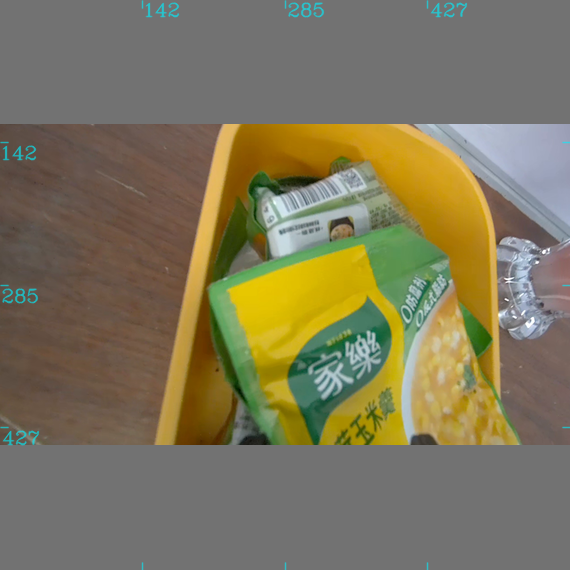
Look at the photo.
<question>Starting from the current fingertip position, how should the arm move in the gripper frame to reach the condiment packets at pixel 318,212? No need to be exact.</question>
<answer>The condiment packets at pixel 318,212 is 3 millimetres left, 51 millimetres up and 63 millimetres forward.</answer>
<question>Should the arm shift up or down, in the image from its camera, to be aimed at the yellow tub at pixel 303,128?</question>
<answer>Up, in the image.</answer>
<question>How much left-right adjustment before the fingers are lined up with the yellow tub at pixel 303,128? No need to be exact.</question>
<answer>It's 12 millimetres left.</answer>
